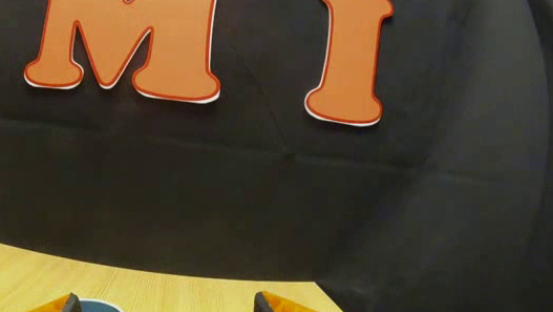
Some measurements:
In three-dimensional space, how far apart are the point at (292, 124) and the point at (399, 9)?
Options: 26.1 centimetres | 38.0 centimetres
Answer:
38.0 centimetres
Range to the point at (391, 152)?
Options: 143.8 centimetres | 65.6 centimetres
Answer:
65.6 centimetres
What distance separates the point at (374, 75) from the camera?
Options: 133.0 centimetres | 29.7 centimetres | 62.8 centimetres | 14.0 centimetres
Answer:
62.8 centimetres
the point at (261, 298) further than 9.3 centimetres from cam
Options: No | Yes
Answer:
Yes
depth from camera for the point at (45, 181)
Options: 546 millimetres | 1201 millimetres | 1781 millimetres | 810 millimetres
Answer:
546 millimetres
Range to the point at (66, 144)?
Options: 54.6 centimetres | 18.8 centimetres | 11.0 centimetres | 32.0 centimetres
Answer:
54.6 centimetres
